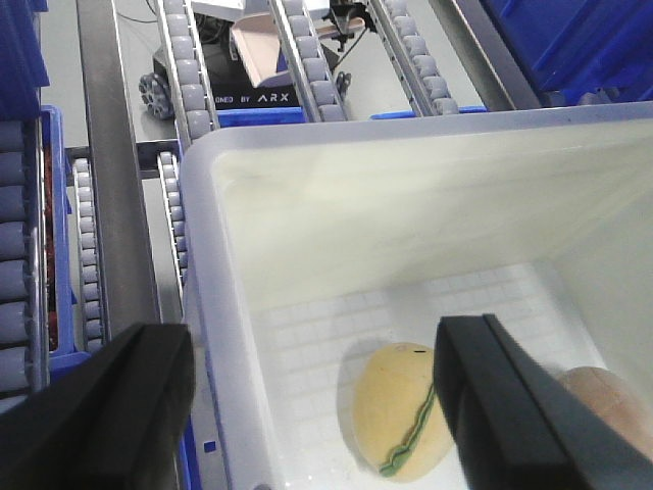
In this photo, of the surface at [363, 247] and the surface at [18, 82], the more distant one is the surface at [18, 82].
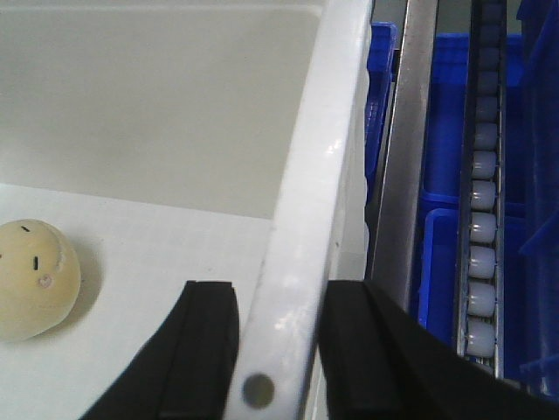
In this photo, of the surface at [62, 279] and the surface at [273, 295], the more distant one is the surface at [62, 279].
